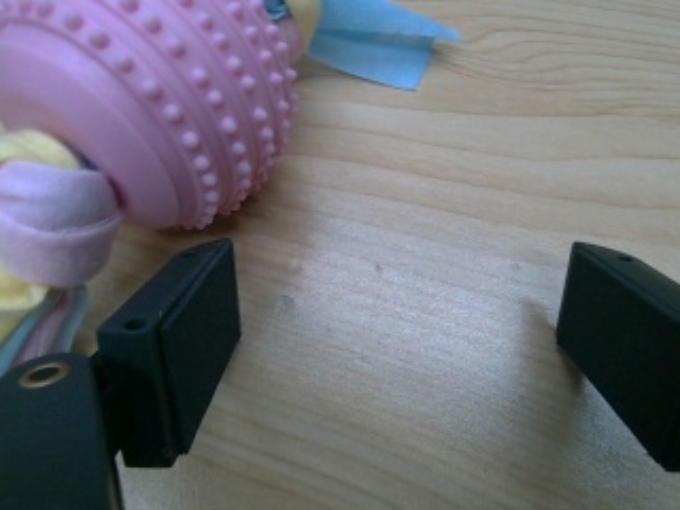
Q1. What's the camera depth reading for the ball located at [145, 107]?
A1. 77 mm.

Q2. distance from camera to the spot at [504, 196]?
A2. 118 mm.

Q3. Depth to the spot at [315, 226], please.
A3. 116 mm.

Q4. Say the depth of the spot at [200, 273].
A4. 77 mm.

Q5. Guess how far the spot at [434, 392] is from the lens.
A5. 96 mm.

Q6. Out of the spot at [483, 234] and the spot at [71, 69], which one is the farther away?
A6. The spot at [483, 234].

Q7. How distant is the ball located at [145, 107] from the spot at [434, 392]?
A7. 77 mm.

